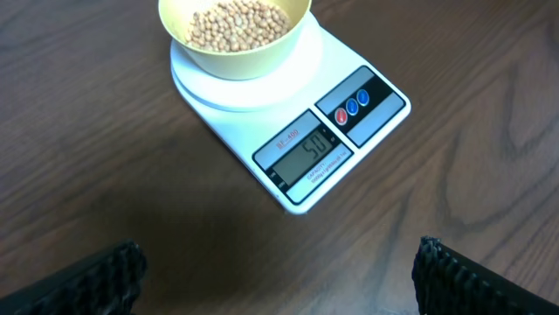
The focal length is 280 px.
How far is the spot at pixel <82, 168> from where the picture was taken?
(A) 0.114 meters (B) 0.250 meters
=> (B)
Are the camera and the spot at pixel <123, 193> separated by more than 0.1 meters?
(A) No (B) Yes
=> (B)
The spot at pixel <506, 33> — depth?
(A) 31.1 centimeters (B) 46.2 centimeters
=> (A)
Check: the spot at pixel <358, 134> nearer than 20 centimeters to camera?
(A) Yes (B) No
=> (B)
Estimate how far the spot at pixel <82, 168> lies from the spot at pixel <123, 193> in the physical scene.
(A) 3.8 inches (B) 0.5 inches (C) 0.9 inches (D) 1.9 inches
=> (D)
